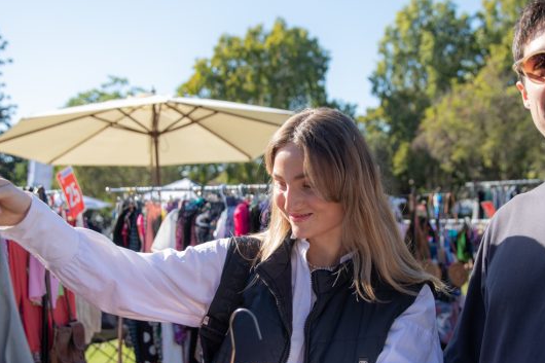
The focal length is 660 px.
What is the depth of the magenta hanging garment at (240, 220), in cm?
552.0
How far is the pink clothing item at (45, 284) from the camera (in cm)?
451.6
